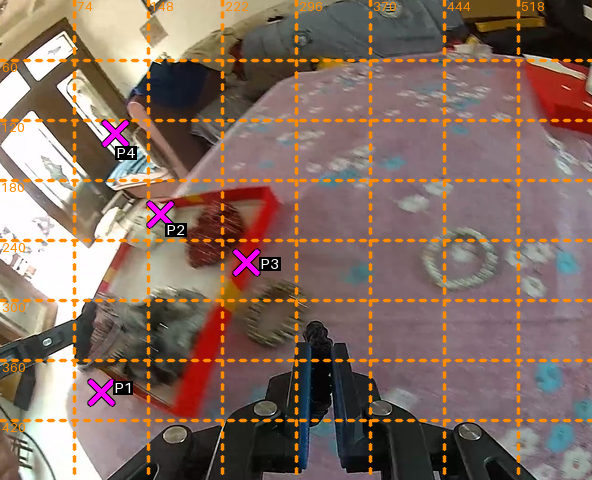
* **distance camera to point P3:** 29.0 cm
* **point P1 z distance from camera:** 27.7 cm
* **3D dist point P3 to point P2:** 17.9 cm
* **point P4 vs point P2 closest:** point P2
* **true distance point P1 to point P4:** 372.2 cm
